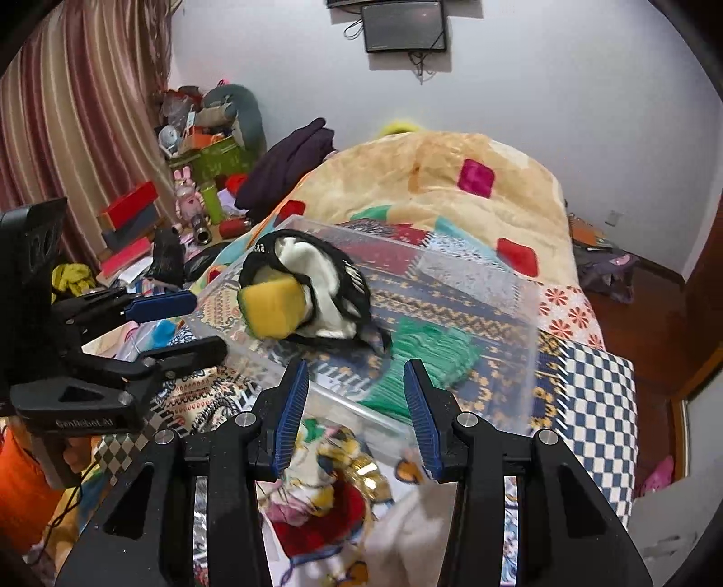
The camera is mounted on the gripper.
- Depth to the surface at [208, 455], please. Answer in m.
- I'd estimate 0.063 meters.
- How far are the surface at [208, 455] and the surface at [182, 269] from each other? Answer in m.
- approx 0.803 meters
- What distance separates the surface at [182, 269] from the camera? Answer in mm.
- 708 millimeters or so.
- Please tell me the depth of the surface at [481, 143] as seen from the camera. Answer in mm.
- About 582 millimeters.
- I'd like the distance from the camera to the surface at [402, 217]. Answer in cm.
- It's about 50.8 centimeters away.
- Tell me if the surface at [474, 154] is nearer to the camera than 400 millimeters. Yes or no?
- No.
